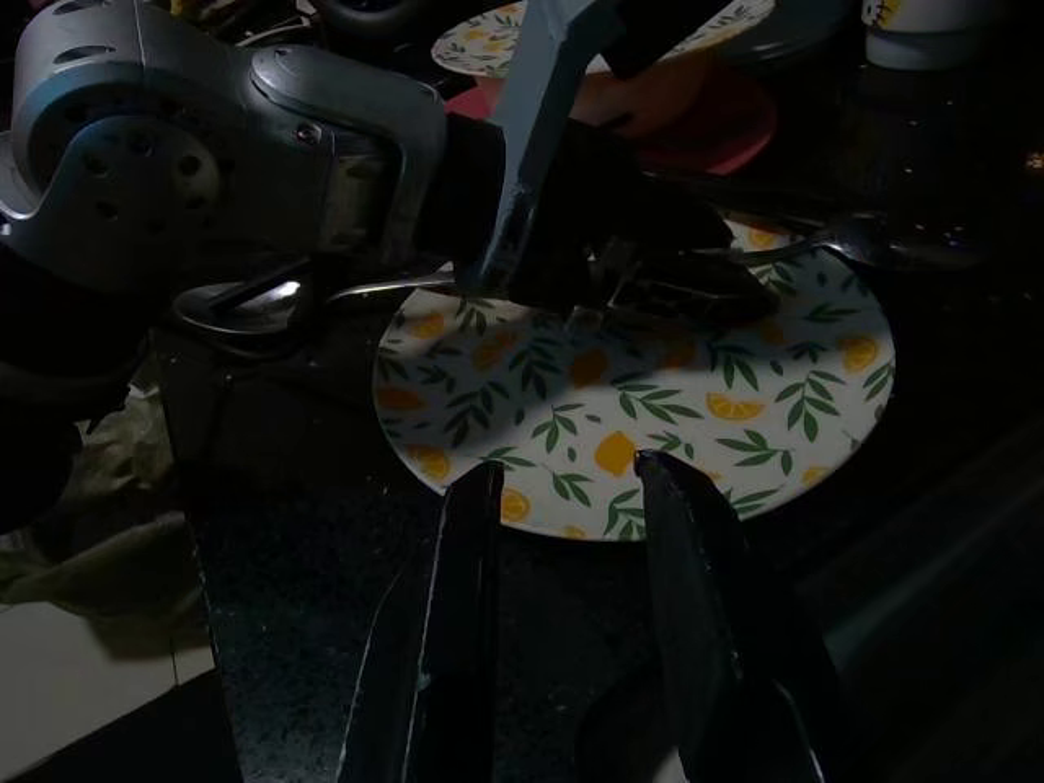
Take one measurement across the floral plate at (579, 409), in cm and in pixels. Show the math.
True span: about 18.2 cm
Edges: (383, 428), (892, 380)
Span in pixels = sqrt((892 - 383)^2 + (428 - 380)^2) = 511 px
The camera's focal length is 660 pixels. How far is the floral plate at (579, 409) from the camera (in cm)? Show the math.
Depth = focal length * true span / span in pixels = 660 * 18.2 / 511 = 23.5 cm
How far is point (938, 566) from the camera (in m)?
0.188
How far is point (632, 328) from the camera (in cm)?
27.0
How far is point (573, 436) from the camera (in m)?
0.233
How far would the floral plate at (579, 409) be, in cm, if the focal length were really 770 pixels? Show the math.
Depth = focal length * true span / span in pixels = 770 * 18.2 / 511 = 27.4 cm
